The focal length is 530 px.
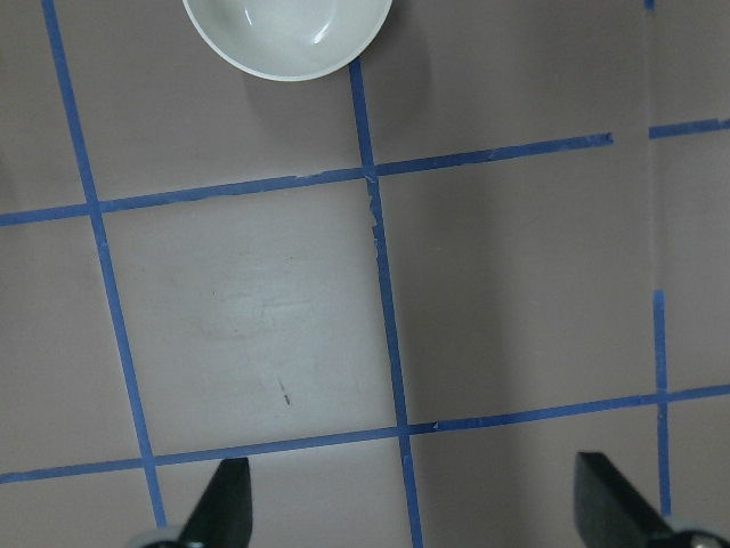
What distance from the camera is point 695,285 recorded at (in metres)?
0.48

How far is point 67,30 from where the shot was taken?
0.43m

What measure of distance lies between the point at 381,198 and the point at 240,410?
236mm

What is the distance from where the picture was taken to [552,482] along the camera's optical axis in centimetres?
51.4

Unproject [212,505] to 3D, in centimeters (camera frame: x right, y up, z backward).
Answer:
(-3.5, -5.0, -11.5)

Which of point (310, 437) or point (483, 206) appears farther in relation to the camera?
point (310, 437)

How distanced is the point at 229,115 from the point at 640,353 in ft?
1.38

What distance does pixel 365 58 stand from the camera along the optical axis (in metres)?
0.43

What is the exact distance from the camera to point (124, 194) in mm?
457

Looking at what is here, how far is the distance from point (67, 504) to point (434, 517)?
356 mm

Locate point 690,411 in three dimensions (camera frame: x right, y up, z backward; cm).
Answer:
(29.7, -13.1, -50.0)

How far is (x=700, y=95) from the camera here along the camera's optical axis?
0.44 m

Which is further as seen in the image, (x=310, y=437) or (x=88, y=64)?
(x=310, y=437)

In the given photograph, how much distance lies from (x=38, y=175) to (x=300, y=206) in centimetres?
22.4

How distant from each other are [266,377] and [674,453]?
395mm

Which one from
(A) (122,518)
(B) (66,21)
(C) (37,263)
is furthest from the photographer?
(A) (122,518)

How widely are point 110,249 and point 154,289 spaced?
51mm

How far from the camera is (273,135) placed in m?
0.45

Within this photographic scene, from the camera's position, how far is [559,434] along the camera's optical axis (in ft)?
1.65

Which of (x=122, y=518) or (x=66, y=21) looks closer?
(x=66, y=21)

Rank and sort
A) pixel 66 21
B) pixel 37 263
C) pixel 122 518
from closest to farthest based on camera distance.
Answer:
pixel 66 21
pixel 37 263
pixel 122 518

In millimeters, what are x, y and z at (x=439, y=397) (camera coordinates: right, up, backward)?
(60, -116, -495)

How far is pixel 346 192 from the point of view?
0.46 m
